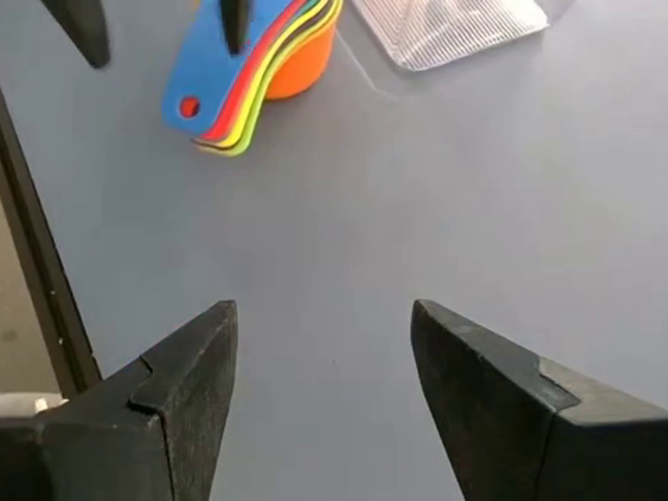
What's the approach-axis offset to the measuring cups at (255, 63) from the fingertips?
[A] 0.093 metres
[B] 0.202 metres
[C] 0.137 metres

[C]

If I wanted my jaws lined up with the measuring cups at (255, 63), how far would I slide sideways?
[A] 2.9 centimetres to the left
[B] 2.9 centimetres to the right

[A]

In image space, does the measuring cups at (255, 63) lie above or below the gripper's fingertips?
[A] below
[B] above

[B]

